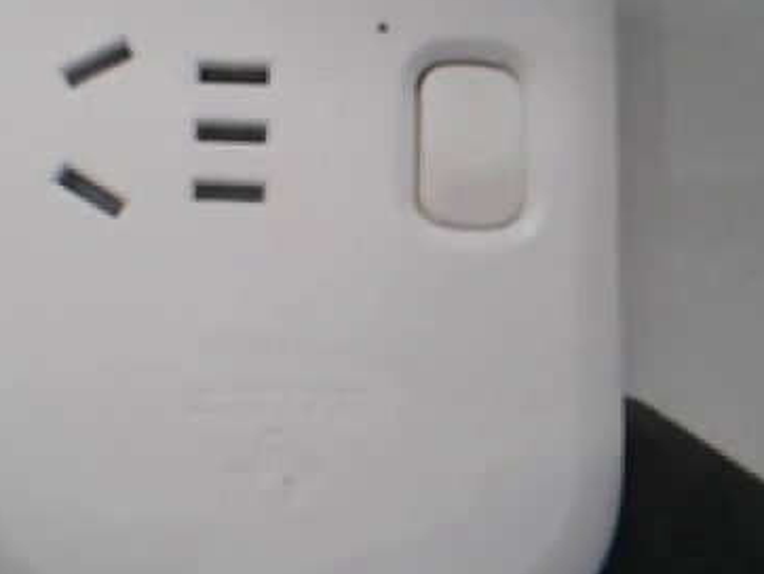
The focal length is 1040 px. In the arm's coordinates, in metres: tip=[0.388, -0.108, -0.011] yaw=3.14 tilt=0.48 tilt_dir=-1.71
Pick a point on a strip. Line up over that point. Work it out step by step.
Strip: pixel (277, 309)
Where the gripper would land: (276, 516)
Gap right in the image ≈ -0.001 m
Gap up in the image ≈ 0.023 m
Image right, in the arm's axes = (cos(yaw), sin(yaw)) = (cos(3.14), sin(3.14)) = (-1.000, 0.002)
Image up, in the arm's axes = (-sin(yaw), cos(yaw)) = (-0.002, -1.000)
Move = gap right × image right + gap up × image up = -0.001 × (-1.000, 0.002) + 0.023 × (-0.002, -1.000) = (0.001, -0.023) m
Target = tip + move = (0.388, -0.108) + (0.001, -0.023) = (0.389, -0.131) m
Distance to move = √(0.001² + (-0.023)²) = 0.023 m
Lined up to begin with (within 0.02 m)? 0.023 ≥ 0.02, so no
